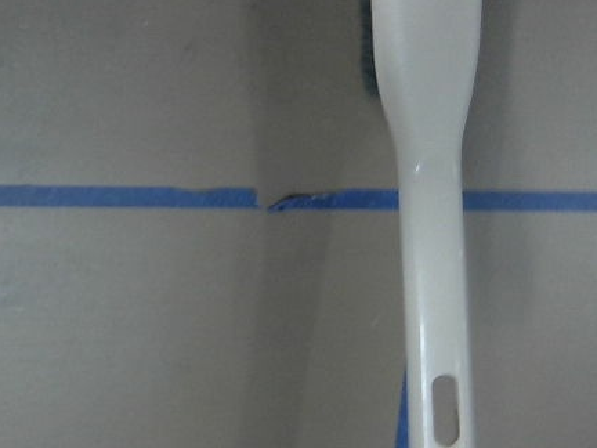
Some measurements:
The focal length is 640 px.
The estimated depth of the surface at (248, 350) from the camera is 323mm.
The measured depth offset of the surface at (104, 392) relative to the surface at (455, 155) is 89mm.
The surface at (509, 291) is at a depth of 323mm.
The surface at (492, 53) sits 283mm from the camera.
